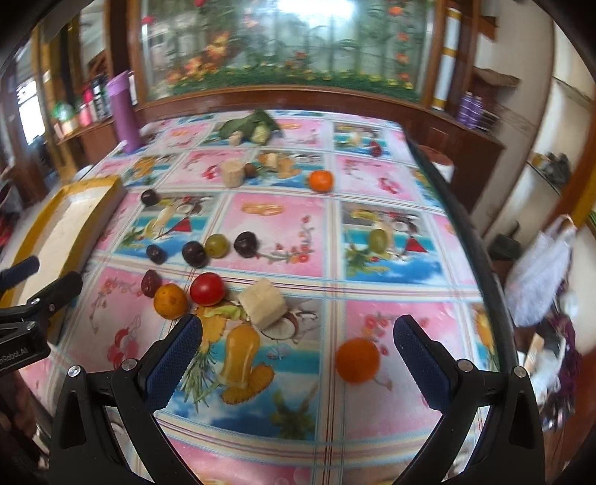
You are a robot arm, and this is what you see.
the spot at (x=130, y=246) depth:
0.238 metres.
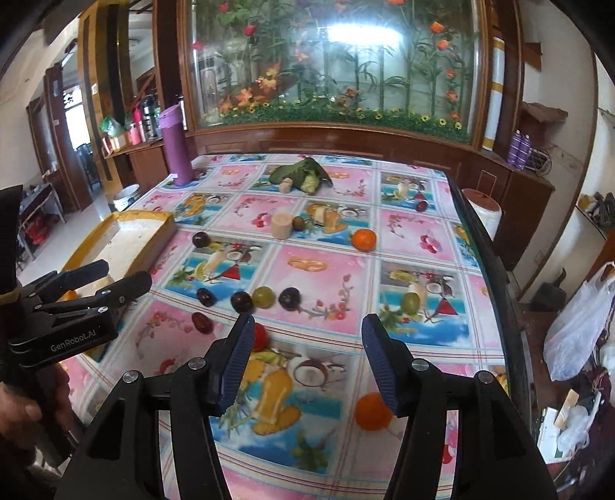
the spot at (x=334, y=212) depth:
0.424 metres.
